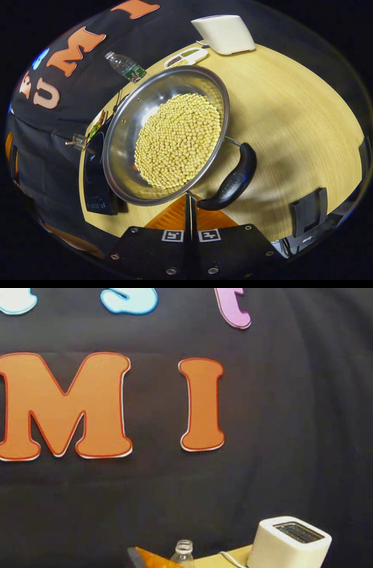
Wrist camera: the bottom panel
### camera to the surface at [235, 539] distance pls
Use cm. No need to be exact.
85

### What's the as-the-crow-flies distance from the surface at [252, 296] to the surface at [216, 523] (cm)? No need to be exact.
87

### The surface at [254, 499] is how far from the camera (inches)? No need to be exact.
34

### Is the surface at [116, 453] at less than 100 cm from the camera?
yes

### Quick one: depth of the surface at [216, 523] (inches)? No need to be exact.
32

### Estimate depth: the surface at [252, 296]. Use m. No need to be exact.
0.93

